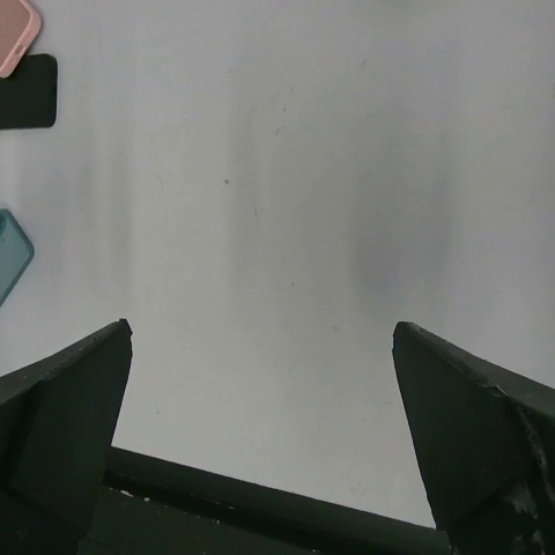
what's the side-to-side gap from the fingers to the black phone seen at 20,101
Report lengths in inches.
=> left 9.8
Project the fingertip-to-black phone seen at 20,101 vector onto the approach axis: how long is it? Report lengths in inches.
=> 13.7
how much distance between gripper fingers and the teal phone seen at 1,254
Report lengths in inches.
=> 17.5
